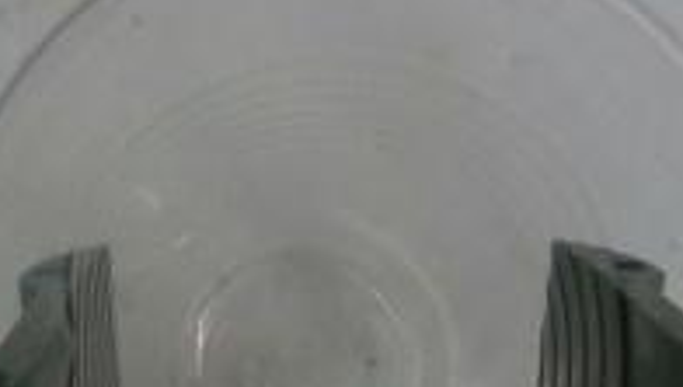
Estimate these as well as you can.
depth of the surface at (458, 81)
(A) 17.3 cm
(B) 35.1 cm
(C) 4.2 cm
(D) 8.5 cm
A
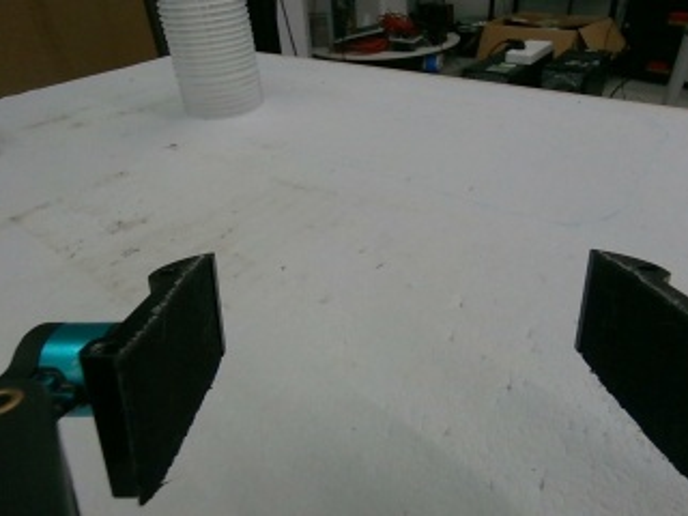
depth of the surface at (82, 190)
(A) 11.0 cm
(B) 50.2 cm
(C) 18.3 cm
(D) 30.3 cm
D
